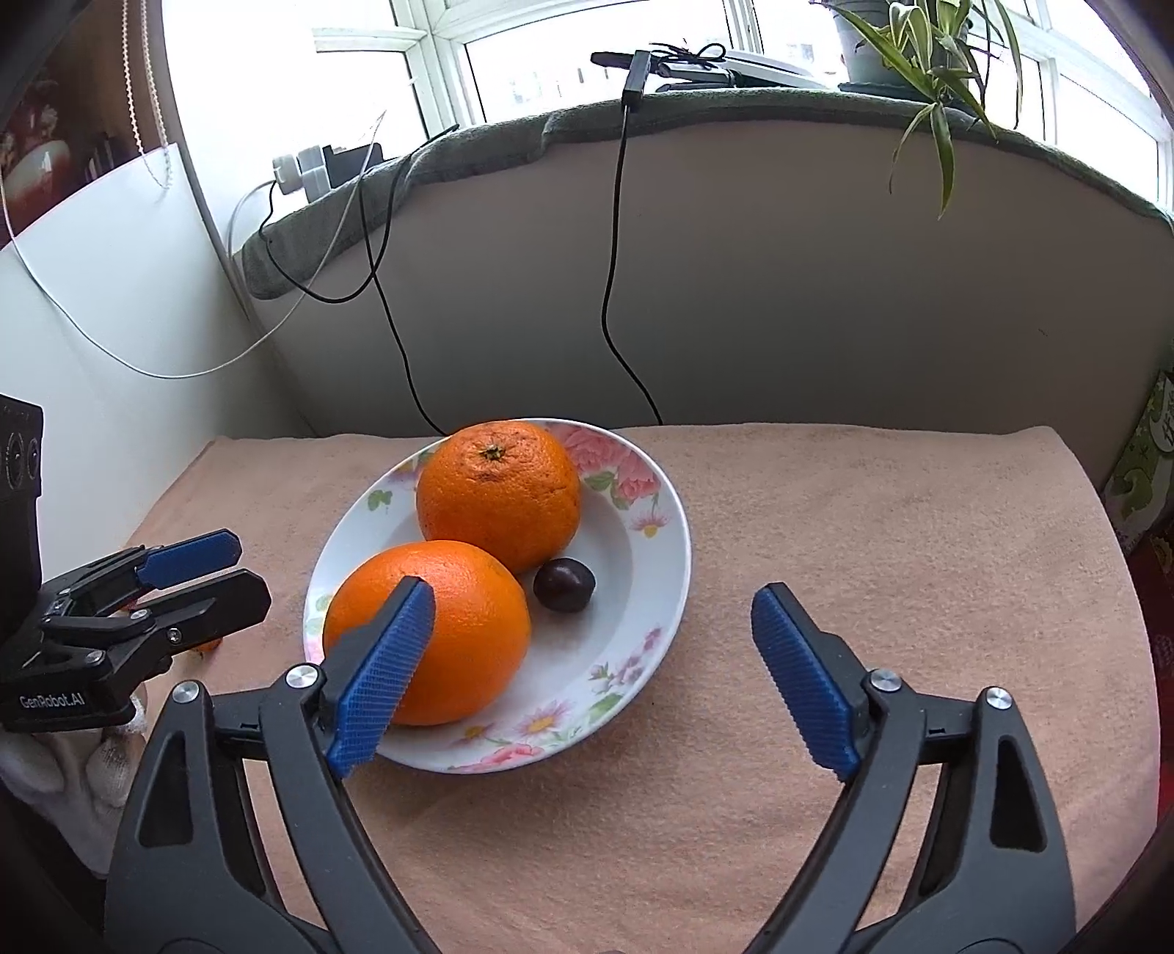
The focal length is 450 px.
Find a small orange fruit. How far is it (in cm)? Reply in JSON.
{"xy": [499, 488], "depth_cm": 17.1}
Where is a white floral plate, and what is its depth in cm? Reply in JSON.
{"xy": [588, 664], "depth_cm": 15.1}
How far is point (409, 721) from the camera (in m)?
0.123
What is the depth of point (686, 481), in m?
0.229
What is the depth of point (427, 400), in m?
0.470
